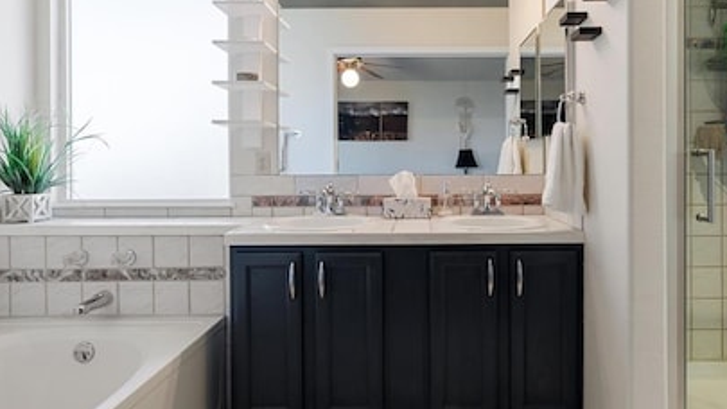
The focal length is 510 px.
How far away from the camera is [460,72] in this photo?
8.62 ft

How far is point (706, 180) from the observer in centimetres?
168

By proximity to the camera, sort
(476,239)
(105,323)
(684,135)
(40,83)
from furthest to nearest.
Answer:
(40,83)
(105,323)
(476,239)
(684,135)

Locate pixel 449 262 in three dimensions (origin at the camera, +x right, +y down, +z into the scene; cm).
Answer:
(36, 23, 208)

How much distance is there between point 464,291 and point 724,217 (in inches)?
47.5

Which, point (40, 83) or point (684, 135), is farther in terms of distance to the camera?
point (40, 83)

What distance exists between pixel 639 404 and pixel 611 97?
986 mm

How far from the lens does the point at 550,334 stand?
204cm

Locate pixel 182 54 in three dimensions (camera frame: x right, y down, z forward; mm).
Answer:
(-962, -815, 2861)

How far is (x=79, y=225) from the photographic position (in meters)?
2.54

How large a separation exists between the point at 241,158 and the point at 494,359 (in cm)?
161

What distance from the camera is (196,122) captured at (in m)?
2.88

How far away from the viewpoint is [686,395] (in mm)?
1708

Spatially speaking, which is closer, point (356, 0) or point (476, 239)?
point (476, 239)

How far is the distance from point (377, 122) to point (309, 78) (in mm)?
432

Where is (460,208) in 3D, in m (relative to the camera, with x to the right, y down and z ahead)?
(0.51, 0.02, 2.66)

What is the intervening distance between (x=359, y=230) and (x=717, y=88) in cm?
156

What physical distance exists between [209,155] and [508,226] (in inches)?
64.2

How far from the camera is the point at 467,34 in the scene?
2.61 metres

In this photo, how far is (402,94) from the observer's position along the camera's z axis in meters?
2.66

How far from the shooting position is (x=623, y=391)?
160 cm

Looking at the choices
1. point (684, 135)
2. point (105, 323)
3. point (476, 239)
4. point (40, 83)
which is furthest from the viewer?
point (40, 83)

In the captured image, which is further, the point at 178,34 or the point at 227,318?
the point at 178,34
